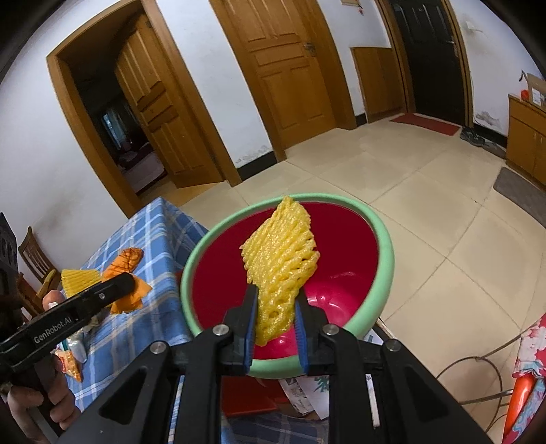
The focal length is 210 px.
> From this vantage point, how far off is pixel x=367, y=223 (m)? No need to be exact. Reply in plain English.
Measured from the camera, pixel x=367, y=223 is 0.2 m away.
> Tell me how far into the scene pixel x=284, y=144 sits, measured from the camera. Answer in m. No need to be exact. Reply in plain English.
The camera sees pixel x=284, y=144 at a depth of 1.9 m.
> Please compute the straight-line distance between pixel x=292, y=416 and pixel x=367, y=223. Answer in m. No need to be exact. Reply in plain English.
A string stretched from pixel x=292, y=416 to pixel x=367, y=223 would measure 0.3 m.
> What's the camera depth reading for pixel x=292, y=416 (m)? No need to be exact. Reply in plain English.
Pixel x=292, y=416 appears at a camera distance of 0.3 m.
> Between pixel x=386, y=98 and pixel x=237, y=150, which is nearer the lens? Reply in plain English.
Measured from the camera, the closer of pixel x=237, y=150 and pixel x=386, y=98 is pixel x=237, y=150.
